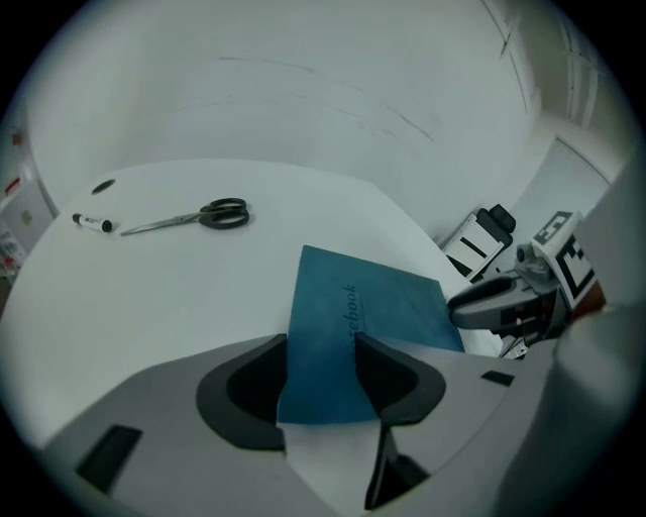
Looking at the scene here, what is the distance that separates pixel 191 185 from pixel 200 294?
230 mm

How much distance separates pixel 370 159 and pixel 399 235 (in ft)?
1.820

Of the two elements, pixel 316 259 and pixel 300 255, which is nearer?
pixel 316 259

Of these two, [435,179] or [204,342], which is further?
[435,179]

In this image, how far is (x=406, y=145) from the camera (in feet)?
2.002

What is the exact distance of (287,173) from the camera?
0.348m

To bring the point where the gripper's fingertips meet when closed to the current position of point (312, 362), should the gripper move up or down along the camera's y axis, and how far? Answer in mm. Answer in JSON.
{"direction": "down", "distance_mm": 19}

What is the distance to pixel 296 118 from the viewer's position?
1.423 feet

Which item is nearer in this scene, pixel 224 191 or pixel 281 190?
pixel 224 191

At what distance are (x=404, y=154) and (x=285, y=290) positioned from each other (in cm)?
89.9

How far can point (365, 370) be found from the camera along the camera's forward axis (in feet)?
0.242

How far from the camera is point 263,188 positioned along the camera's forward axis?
261 mm

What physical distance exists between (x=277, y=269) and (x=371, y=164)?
2.462 ft

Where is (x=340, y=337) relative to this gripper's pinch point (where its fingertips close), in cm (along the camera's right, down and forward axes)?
(0.7, 0.7, -0.2)

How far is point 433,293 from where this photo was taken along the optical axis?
0.155 m

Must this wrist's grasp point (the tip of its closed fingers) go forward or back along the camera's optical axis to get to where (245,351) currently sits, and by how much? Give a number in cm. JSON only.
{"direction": "back", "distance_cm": 4.7}

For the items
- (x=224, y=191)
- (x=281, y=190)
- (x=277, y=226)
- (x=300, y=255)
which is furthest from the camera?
(x=281, y=190)

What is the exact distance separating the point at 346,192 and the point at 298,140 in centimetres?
35.1

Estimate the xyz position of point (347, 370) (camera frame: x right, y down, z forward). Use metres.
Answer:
(0.020, 0.082, 0.097)

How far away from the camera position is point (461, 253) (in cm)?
67.4

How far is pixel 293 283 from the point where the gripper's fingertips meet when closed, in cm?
5.8

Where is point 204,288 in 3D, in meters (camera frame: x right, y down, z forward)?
(-0.102, 0.026, 0.114)

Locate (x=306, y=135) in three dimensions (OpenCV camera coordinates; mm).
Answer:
(-56, -474, 492)

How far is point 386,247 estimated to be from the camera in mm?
241

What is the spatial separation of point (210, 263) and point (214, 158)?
1.869 feet

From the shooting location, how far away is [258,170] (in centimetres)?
31.9

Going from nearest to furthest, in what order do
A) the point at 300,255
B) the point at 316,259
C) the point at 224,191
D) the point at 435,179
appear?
the point at 316,259
the point at 300,255
the point at 224,191
the point at 435,179
